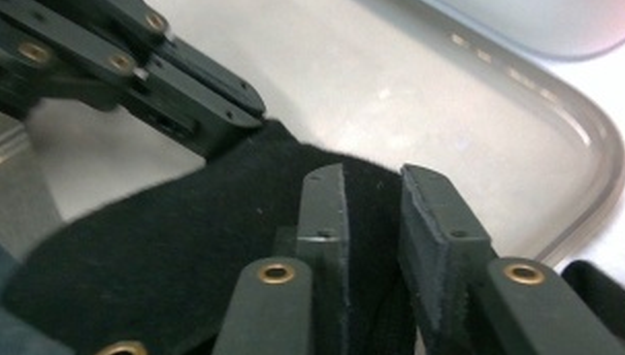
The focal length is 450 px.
Estimate the camera's range to the point at x=518, y=29.
Answer:
169 millimeters
Does the point at x=54, y=162 or the point at x=324, y=283 sit farther from the camera?
Answer:
the point at x=54, y=162
how far is the point at x=324, y=283 from the point at x=246, y=102 in real life
Answer:
99 millimeters
I want to know how far the point at x=254, y=300 is from the camera.
Answer:
64 millimeters
What's the depth to the point at x=246, y=102?
Answer:
159 millimeters
